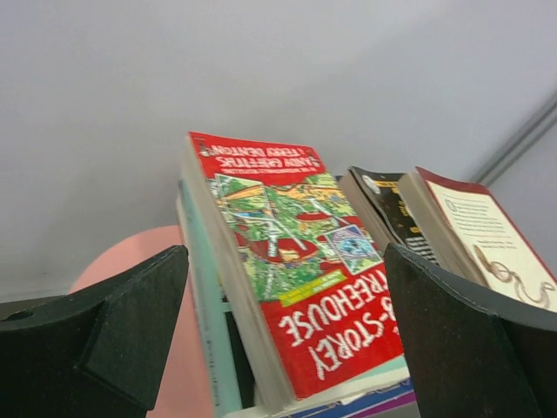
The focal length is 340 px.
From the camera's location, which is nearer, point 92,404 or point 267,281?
point 92,404

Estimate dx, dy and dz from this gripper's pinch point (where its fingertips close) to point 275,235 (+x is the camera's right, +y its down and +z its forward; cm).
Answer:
(-0.6, -0.1, 8.4)

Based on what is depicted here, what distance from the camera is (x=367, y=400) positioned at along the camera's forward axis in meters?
0.238

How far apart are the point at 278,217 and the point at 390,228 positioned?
10.9cm

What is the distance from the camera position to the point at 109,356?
85 mm

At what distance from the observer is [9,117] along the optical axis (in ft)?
1.126

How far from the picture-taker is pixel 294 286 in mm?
211

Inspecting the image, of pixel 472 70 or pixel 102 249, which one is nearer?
pixel 472 70

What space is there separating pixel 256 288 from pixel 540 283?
273 millimetres

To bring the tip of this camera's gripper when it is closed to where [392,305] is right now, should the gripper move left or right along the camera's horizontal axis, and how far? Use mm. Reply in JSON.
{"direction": "right", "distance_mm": 44}

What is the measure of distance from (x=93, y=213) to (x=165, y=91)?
227mm

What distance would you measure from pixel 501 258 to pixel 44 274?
25.47 inches

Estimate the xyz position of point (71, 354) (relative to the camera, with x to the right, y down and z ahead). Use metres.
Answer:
(-0.044, 0.030, 0.070)

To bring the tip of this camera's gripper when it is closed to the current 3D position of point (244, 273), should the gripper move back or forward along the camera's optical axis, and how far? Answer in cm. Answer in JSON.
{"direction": "forward", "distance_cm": 5.2}

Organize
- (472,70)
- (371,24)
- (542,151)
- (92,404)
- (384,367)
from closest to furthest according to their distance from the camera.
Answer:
(92,404) < (384,367) < (371,24) < (472,70) < (542,151)

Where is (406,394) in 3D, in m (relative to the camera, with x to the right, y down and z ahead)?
(0.091, 0.137, 0.249)

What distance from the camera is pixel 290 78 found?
416 mm

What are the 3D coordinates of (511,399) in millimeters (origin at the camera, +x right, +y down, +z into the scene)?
(46, 38, 67)

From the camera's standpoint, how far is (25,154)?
0.380 metres

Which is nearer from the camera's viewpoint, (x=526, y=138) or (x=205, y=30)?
(x=205, y=30)

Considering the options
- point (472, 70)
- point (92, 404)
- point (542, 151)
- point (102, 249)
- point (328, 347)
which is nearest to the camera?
point (92, 404)

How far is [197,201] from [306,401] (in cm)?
15.1

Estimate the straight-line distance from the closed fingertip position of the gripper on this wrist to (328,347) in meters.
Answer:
0.078

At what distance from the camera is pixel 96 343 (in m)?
0.079

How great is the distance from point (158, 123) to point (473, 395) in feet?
1.335

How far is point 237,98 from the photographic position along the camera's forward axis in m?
0.414

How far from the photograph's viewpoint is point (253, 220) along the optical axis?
234 millimetres
